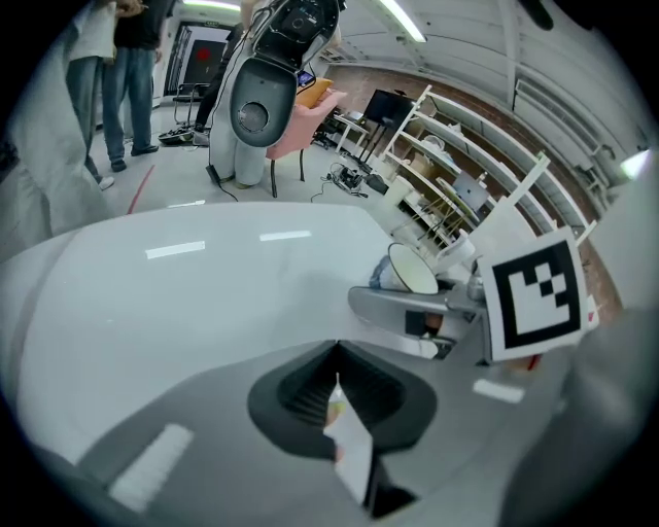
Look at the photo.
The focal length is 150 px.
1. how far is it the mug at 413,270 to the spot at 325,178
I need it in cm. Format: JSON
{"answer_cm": 176.8}
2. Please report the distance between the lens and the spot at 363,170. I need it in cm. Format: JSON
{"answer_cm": 284.0}
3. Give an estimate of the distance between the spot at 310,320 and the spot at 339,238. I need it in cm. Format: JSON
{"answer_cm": 17.0}
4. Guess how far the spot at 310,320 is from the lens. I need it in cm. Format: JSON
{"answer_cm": 17.6}
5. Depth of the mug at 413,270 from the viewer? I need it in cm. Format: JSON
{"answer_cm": 16.7}
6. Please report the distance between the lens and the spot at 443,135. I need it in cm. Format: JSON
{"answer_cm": 175.8}
